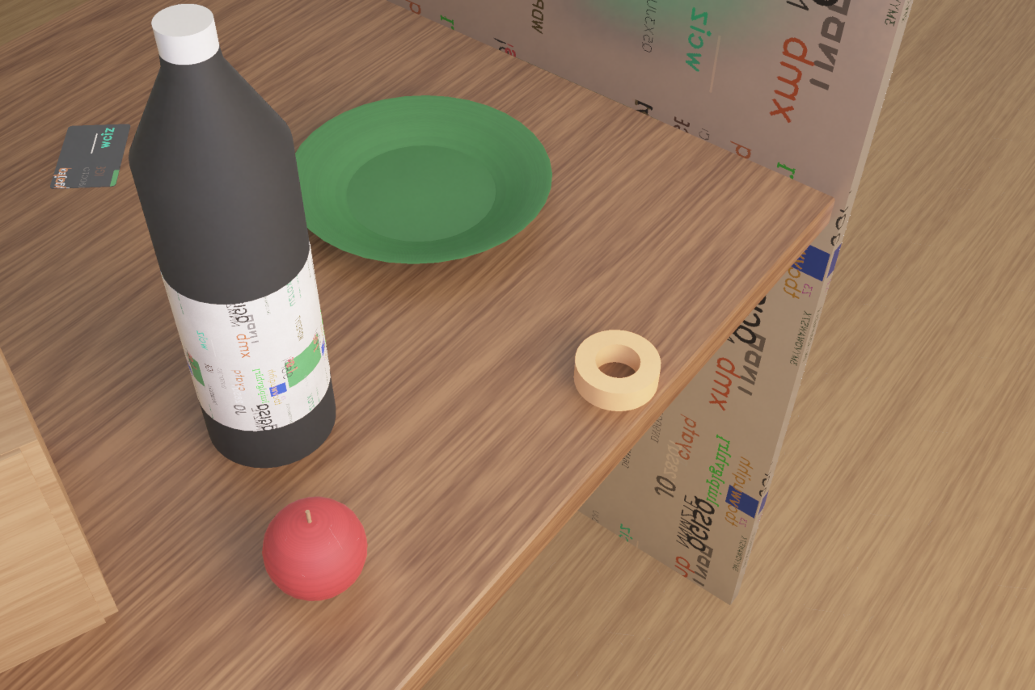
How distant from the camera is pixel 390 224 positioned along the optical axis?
93.3cm

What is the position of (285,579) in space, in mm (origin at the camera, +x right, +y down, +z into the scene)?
(-135, 136, 672)

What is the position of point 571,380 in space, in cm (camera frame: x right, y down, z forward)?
(3.8, 2.6, 82.7)

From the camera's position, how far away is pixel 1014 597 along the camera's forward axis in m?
1.46

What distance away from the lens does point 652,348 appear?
0.82 meters

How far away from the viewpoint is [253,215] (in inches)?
24.38

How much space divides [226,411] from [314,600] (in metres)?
0.13

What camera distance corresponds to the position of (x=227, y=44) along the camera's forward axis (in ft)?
3.65

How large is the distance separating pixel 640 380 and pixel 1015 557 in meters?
0.93

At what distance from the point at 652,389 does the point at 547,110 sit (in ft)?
1.14

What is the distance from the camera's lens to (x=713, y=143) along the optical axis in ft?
3.33

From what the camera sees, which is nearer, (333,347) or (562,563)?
(333,347)

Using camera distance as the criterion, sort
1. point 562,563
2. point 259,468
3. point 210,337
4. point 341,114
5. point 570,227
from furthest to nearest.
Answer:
1. point 562,563
2. point 341,114
3. point 570,227
4. point 259,468
5. point 210,337

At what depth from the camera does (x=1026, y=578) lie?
1.48 metres

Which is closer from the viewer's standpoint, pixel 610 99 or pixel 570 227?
pixel 570 227

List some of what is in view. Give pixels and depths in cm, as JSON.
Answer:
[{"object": "card", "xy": [90, 156], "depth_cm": 99.2}]

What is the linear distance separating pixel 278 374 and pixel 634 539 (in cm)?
87.0

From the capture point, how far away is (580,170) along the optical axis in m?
0.99
